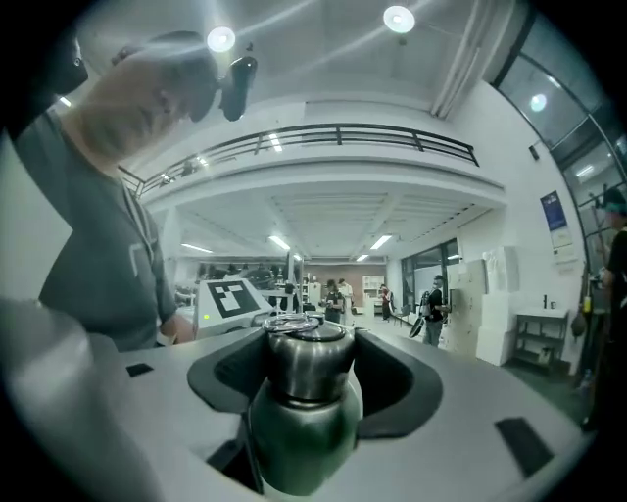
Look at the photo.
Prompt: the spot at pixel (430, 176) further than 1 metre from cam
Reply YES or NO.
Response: YES

